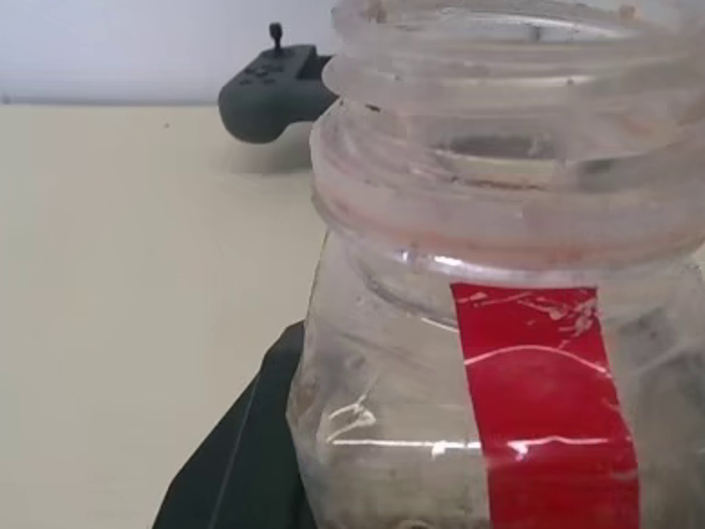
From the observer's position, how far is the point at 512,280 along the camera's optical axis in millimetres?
64

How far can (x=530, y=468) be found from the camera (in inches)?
2.19

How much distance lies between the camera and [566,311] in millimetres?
63

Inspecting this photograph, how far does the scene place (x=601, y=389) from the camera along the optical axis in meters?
0.06

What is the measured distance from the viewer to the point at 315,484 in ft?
0.20

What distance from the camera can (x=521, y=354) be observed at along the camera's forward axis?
0.06 metres

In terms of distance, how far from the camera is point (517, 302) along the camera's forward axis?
0.06 meters

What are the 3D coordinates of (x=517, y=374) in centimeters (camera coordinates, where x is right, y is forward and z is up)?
(1.4, 6.1, -1.0)

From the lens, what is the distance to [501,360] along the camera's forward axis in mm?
62

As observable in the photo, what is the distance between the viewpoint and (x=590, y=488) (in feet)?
0.18

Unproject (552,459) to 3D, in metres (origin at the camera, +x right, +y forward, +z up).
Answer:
(0.016, 0.055, -0.016)

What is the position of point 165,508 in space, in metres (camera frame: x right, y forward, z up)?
(-0.017, 0.066, -0.022)
